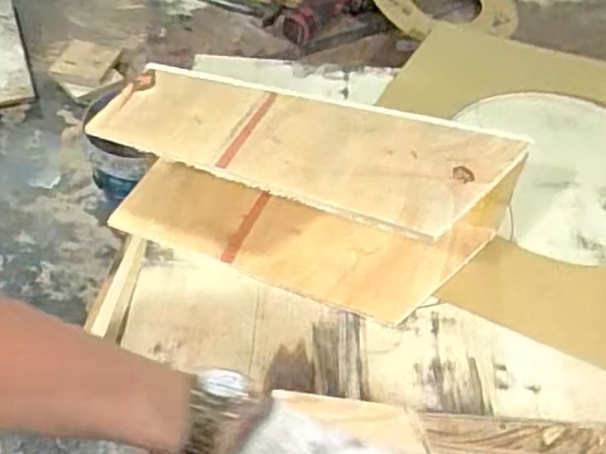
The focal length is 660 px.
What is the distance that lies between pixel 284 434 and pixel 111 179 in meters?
1.233

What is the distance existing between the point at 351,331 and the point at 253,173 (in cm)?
18.5

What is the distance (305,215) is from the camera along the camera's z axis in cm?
71.6

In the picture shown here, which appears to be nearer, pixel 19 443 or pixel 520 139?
pixel 520 139

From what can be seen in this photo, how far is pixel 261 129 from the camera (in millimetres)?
624

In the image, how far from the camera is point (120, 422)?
37.8 cm

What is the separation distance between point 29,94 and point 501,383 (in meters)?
1.878

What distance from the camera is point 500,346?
631 millimetres

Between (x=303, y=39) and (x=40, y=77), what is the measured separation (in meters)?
1.387

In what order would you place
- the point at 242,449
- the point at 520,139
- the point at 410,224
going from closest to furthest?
1. the point at 242,449
2. the point at 410,224
3. the point at 520,139

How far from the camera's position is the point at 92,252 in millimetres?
1676

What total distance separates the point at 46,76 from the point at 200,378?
194.5cm

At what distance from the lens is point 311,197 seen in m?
0.561

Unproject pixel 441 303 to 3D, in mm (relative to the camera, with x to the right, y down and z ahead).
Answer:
(139, 77, 658)

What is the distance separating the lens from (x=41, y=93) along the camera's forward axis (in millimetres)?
2102

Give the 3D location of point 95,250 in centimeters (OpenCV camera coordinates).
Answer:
(-52.9, 6.0, 167.7)

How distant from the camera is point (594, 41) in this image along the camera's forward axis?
1.025 m

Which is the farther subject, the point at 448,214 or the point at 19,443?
the point at 19,443

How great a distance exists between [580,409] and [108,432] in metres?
0.427

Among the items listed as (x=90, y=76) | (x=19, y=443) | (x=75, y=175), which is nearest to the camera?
(x=19, y=443)

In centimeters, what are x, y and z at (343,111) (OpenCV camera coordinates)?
(4.0, -11.3, 64.2)

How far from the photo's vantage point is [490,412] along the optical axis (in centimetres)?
59.3

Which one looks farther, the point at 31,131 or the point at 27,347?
the point at 31,131
